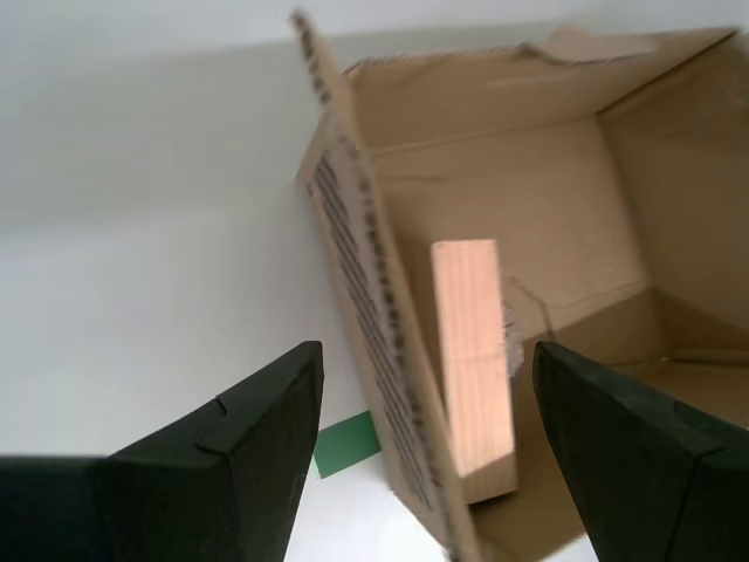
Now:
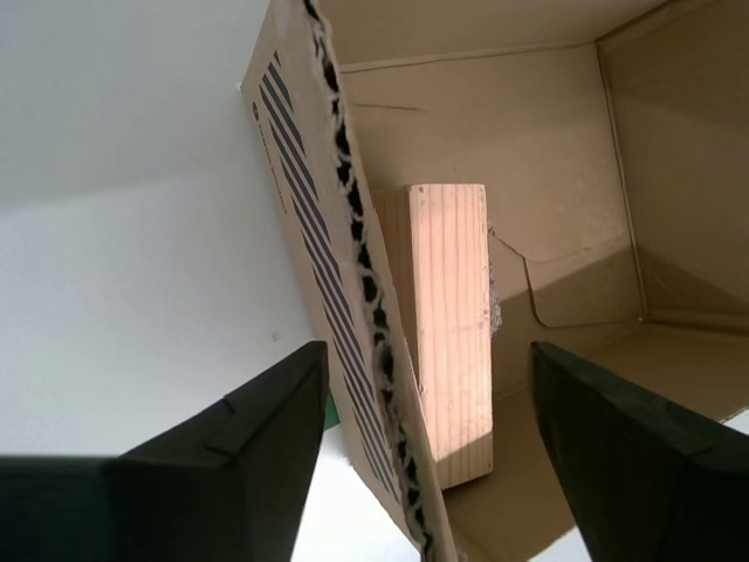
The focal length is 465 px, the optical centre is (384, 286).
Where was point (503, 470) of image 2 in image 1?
[527, 490]
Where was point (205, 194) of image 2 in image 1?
[269, 255]
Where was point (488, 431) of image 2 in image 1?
[510, 451]
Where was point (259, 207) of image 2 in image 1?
[312, 264]
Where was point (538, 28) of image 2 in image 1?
[541, 110]
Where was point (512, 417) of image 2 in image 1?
[537, 447]
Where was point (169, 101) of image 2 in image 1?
[243, 184]
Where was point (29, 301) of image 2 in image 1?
[136, 341]
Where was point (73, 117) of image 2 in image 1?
[174, 200]
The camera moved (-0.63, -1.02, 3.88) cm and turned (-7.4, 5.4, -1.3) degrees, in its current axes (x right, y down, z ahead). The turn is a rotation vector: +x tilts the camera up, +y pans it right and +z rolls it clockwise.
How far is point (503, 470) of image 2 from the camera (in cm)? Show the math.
Same point in image 1: (527, 490)
Lens distortion: small
Without the rotation = (527, 490) rotated by (7.4, -5.4, 1.3) degrees = (471, 421)
Disparity in y = 421 - 470 = -49 px
Pixels from centre = 421 - 286 = 135 px
Depth = (focal length × move down - pixels from centre × move ahead) / disparity = (465 × (-1.02) - 135 × 3.88) / (-49) = (-474.3 - 523.8) / (-49) = -998.1 / (-49) = 20.4 cm
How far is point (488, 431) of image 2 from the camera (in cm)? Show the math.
Same point in image 1: (510, 451)
Lens distortion: small
Without the rotation = (510, 451) rotated by (7.4, -5.4, 1.3) degrees = (457, 386)
Disparity in y = 386 - 431 = -45 px
Pixels from centre = 386 - 286 = 100 px
Depth = (focal length × move down - pixels from centre × move ahead) / disparity = (465 × (-1.02) - 100 × 3.88) / (-45) = (-474.3 - 388) / (-45) = -862.3 / (-45) = 19.2 cm
